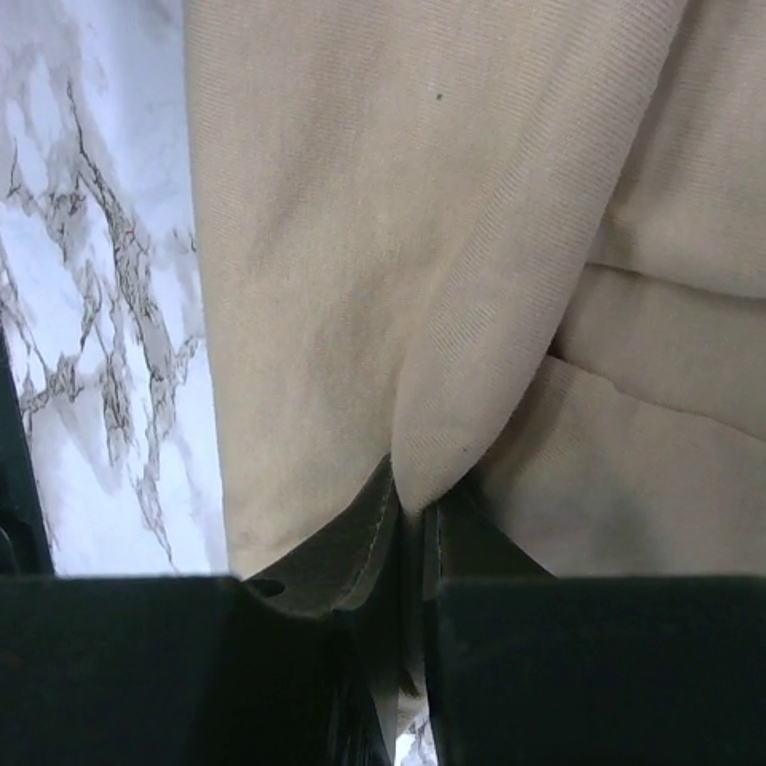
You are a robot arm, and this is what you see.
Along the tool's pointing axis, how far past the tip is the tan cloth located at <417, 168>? approximately 1.4 inches
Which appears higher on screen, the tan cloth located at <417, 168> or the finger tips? the tan cloth located at <417, 168>
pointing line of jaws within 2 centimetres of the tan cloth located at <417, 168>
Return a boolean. false
